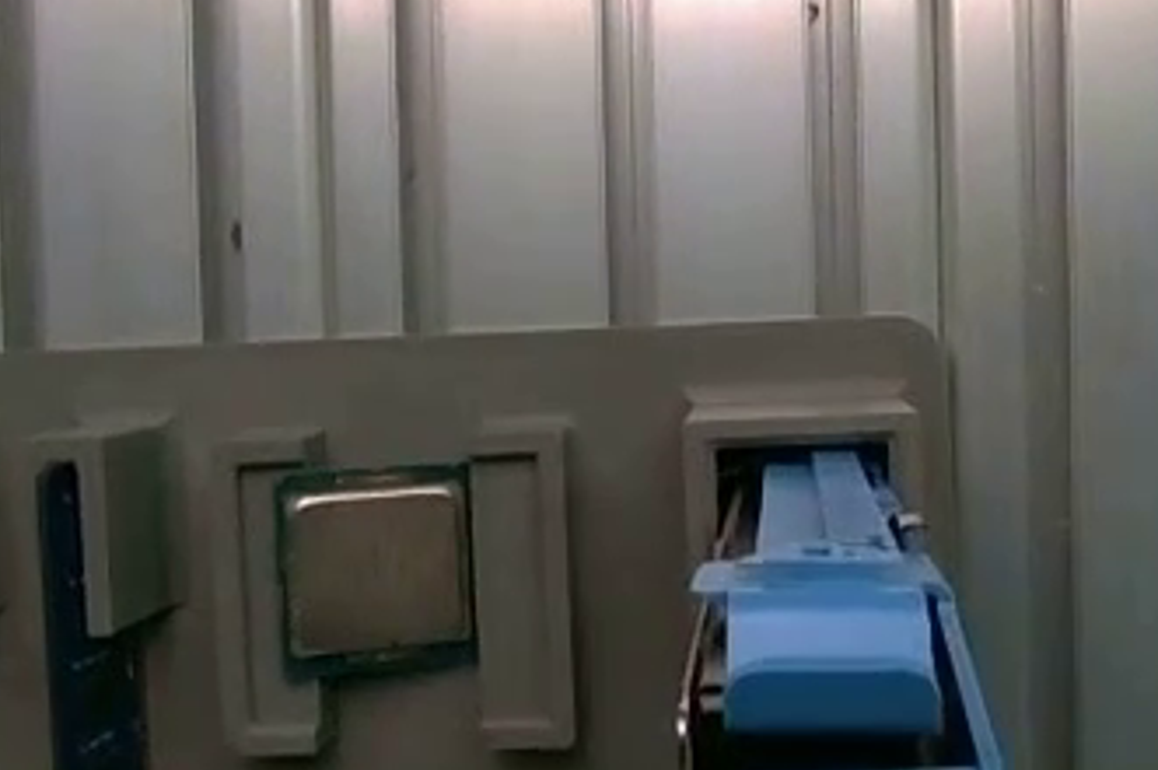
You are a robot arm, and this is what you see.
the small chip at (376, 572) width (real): 3 cm
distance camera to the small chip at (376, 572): 25 cm
